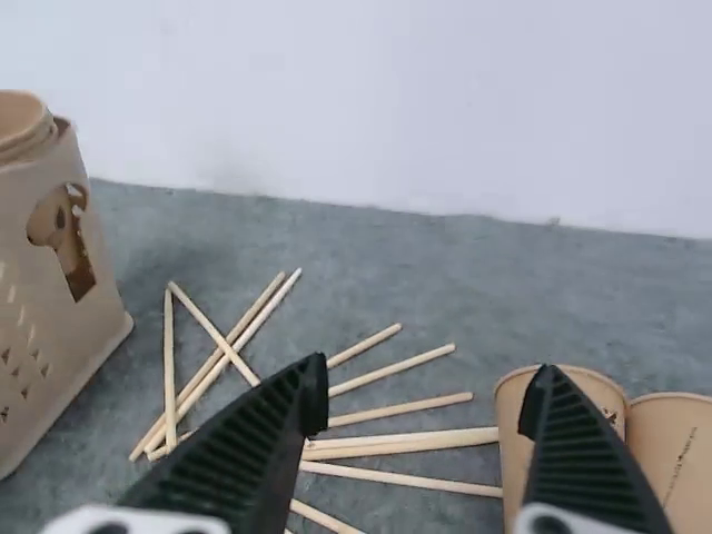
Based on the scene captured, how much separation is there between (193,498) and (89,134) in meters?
0.54

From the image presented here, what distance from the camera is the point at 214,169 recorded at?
1.767 feet

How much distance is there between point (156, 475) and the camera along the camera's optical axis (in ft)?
0.27

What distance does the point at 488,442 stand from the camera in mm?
297

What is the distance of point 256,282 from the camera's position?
39.7 cm

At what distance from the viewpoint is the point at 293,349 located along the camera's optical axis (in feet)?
1.14

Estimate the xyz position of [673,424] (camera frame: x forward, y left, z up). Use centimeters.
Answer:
(23.9, -15.2, -7.6)

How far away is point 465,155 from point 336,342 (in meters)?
0.24

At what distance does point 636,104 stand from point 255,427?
453 millimetres

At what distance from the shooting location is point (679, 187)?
0.47m

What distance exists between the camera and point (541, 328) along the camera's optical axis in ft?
1.21

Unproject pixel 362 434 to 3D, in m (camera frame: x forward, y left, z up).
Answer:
(0.297, -0.006, -0.101)

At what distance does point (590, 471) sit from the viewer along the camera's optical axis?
86mm

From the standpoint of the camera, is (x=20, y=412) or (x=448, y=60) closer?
(x=20, y=412)

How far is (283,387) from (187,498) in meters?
0.04

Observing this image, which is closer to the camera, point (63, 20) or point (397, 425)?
point (397, 425)

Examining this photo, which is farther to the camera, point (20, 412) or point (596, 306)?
point (596, 306)

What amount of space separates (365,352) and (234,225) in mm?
184

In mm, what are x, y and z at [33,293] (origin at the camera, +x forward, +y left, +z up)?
(281, 176, -17)

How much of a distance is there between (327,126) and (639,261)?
305mm

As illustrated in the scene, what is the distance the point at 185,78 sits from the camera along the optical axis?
0.48 meters
